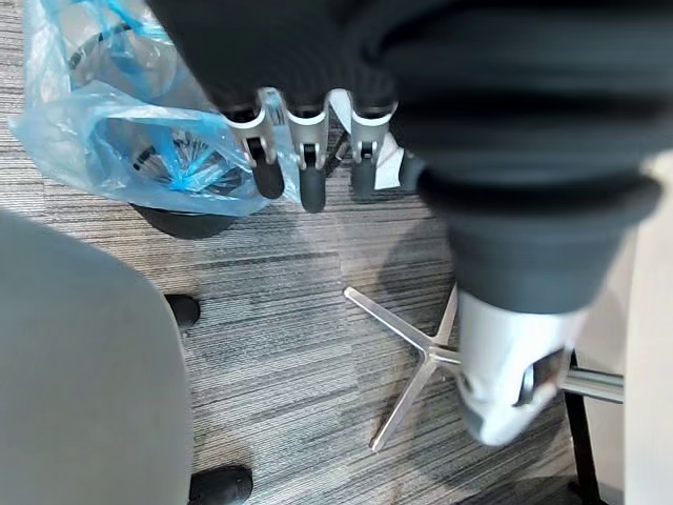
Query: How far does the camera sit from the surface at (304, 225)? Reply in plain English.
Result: About 63.4 cm.
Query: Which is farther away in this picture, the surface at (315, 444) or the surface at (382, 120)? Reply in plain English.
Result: My answer is the surface at (315, 444).
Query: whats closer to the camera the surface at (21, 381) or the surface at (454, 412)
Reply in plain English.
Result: Looks like the surface at (21, 381).
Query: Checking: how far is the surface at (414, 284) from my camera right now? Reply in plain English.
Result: That's 73.0 cm.
